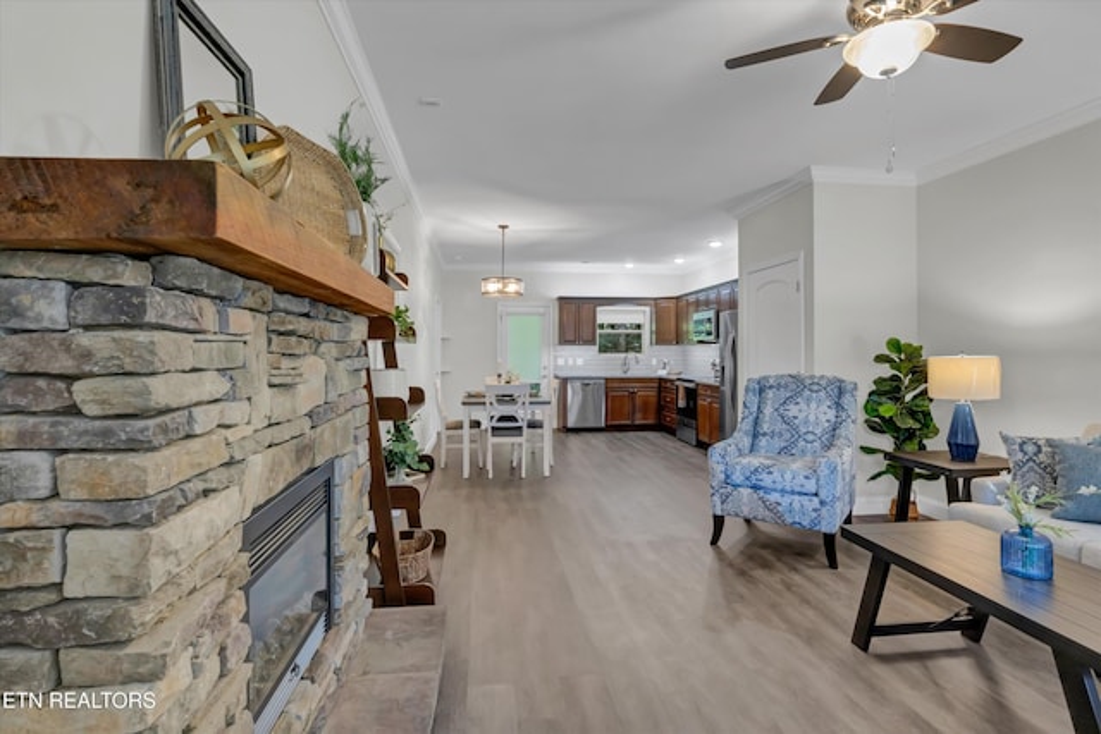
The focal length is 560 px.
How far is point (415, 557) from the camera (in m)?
2.799
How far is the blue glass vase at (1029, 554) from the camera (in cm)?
191.9
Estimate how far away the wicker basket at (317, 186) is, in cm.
134.6
